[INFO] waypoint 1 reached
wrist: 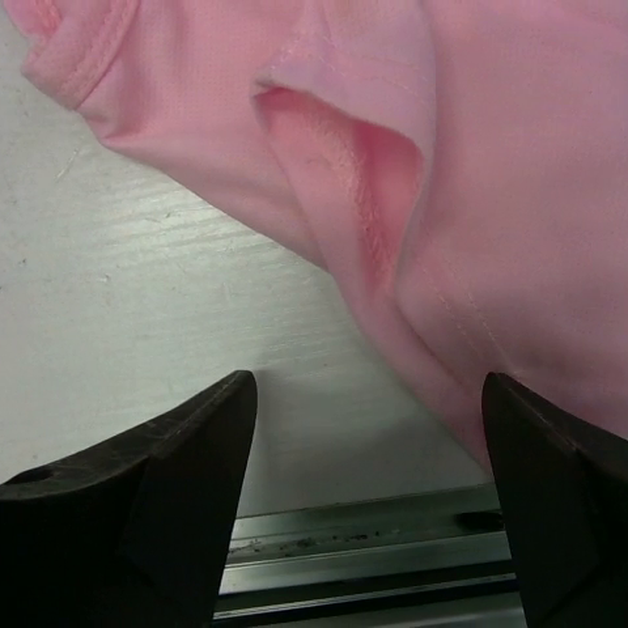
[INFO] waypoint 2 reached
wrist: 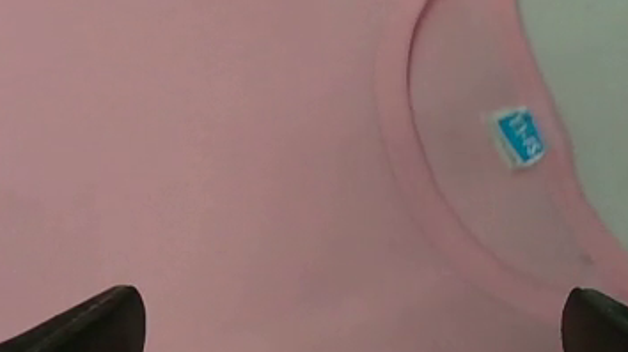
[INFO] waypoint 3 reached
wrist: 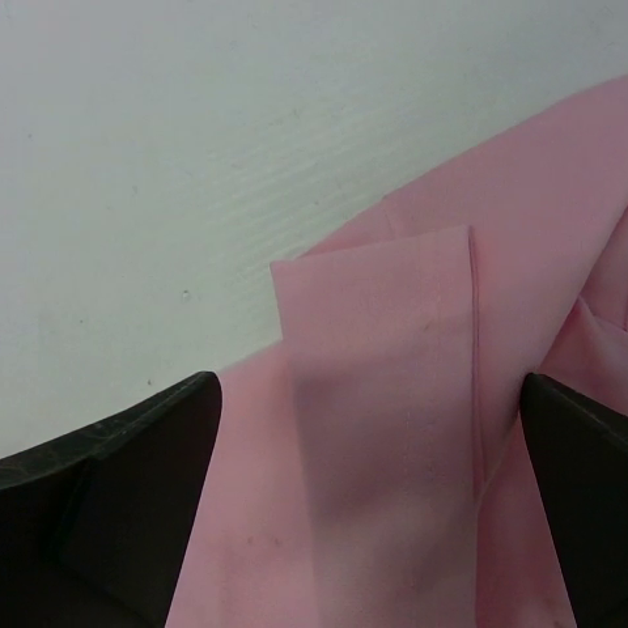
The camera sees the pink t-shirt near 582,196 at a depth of one hundred fifty-four millimetres.
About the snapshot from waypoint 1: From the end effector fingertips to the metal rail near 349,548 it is fifty-nine millimetres.
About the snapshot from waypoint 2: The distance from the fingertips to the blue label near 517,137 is one hundred sixty-six millimetres.
